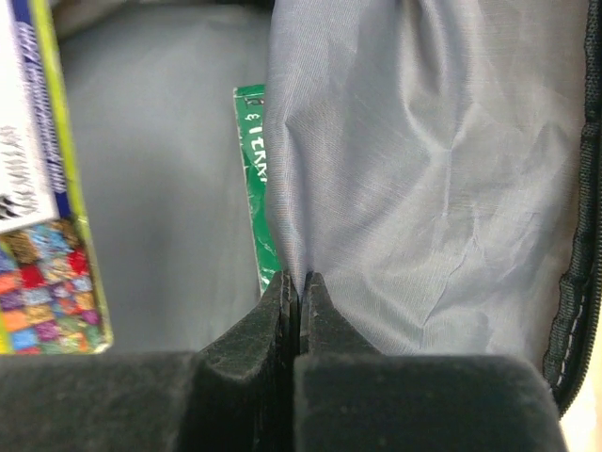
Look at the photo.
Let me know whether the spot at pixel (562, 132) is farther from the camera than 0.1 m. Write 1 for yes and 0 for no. 1
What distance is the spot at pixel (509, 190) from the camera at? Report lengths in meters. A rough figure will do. 0.21 m.
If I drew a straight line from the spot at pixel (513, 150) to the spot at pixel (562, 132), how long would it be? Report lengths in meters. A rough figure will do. 0.03 m.
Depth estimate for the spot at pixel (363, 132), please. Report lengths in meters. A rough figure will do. 0.18 m.
